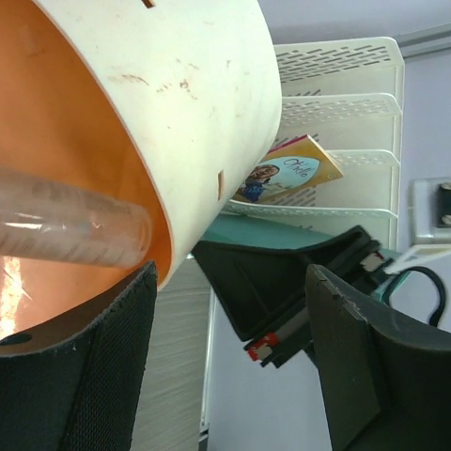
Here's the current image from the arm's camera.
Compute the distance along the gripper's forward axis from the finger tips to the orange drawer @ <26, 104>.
9.5 centimetres
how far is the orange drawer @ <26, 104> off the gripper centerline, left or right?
11.2 centimetres to the left
